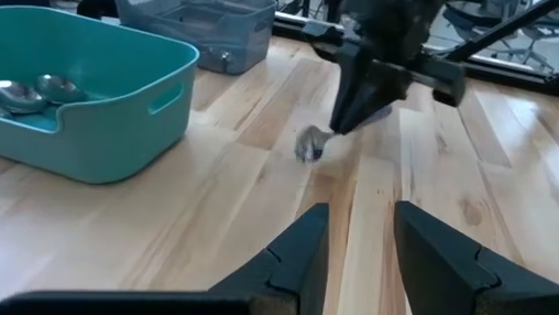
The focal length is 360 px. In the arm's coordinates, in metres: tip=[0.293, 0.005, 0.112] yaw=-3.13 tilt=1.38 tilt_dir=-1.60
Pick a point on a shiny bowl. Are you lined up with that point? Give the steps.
Shiny bowl: at (56, 87)
Where the gripper would land if lowered vertically: below the picture
Offset right in the picture ≈ -0.272 m
Offset up in the picture ≈ 0.252 m
Picture right, in the arm's axes = (cos(yaw), sin(yaw)) = (cos(-3.13), sin(-3.13)) = (-1.000, -0.012)
Picture up, in the arm's axes = (-sin(yaw), cos(yaw)) = (0.012, -1.000)
Move = offset right * picture right + offset up * picture up = -0.272 * (-1.000, -0.012) + 0.252 * (0.012, -1.000) = (0.275, -0.249) m
Target = tip + move = (0.293, 0.005) + (0.275, -0.249) = (0.568, -0.244) m
Distance to move = sqrt(0.275^2 + (-0.249)^2) = 0.371 m
Lined up (within 0.02 m)? 0.371 >= 0.02, so no
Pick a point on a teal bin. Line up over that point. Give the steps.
Teal bin: at (92, 141)
Where the gripper would land if lowered vertically: below the picture
Offset right in the picture ≈ -0.166 m
Offset up in the picture ≈ 0.133 m
Picture right, in the arm's axes = (cos(yaw), sin(yaw)) = (cos(-3.13), sin(-3.13)) = (-1.000, -0.012)
Picture up, in the arm's axes = (-sin(yaw), cos(yaw)) = (0.012, -1.000)
Move = offset right * picture right + offset up * picture up = -0.166 * (-1.000, -0.012) + 0.133 * (0.012, -1.000) = (0.168, -0.131) m
Target = tip + move = (0.293, 0.005) + (0.168, -0.131) = (0.461, -0.126) m
Distance to move = sqrt(0.168^2 + (-0.131)^2) = 0.213 m
Lined up to begin with (within 0.02 m)? 0.213 >= 0.02, so no
